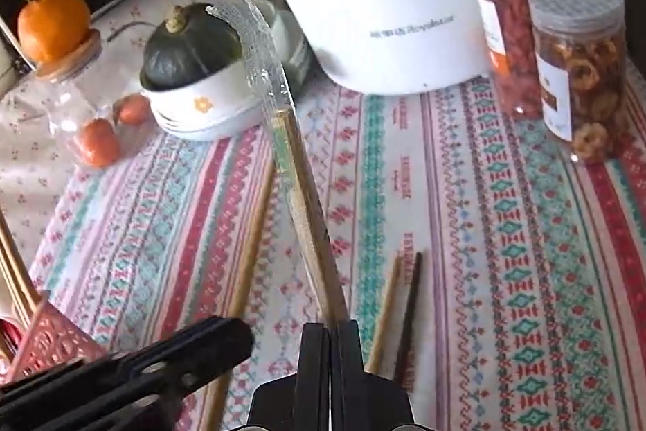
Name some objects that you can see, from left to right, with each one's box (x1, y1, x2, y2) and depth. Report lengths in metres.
glass jar: [37, 32, 152, 169]; 0.536 m
orange fruit: [75, 118, 121, 168]; 0.531 m
dark green squash: [141, 3, 242, 91]; 0.446 m

